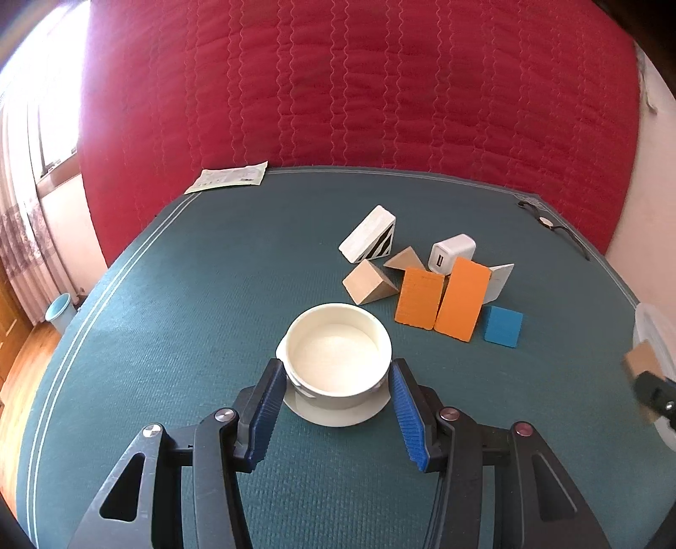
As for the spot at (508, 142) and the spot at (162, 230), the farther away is the spot at (508, 142).
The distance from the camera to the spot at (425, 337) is 18 cm.
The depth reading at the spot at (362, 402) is 11 cm.
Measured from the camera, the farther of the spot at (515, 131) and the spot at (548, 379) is the spot at (515, 131).
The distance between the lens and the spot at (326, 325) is 13 cm.
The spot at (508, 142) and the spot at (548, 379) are 52 cm apart.
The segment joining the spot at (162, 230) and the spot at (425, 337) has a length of 35 cm.
